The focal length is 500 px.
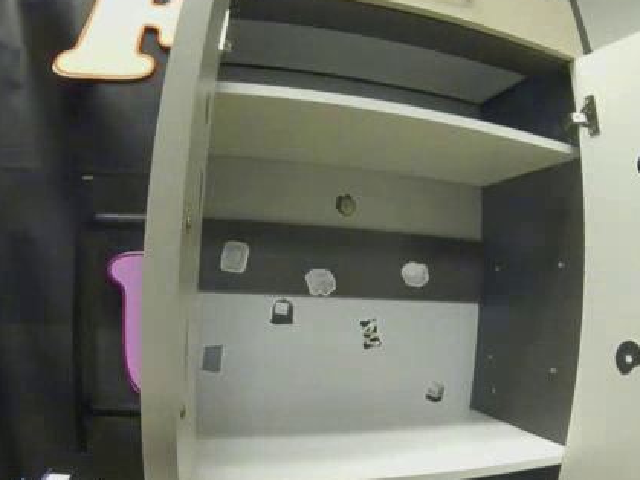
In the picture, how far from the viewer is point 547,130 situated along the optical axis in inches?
25.59

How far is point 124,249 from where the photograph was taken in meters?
0.724

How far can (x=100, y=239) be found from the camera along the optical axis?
2.346 feet

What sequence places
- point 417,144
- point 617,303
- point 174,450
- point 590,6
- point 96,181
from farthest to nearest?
point 590,6
point 96,181
point 417,144
point 617,303
point 174,450

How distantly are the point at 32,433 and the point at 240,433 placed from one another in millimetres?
379

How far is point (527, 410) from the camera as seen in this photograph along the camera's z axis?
621mm

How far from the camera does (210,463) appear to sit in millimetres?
456

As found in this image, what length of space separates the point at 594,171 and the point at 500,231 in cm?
24.1

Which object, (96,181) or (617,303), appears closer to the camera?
(617,303)

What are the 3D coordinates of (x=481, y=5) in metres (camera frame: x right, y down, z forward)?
(0.211, -0.361, 0.556)

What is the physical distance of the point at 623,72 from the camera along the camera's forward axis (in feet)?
1.621

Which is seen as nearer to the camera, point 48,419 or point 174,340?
point 174,340

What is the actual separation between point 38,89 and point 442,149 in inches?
25.98

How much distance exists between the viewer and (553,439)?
1.800 ft

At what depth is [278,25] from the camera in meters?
0.596

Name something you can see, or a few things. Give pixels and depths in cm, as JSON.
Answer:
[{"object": "cabinet", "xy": [374, 214], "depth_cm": 77.7}]

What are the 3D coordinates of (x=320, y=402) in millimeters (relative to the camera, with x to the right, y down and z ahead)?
(1, 283, 712)

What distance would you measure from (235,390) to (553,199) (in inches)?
22.08
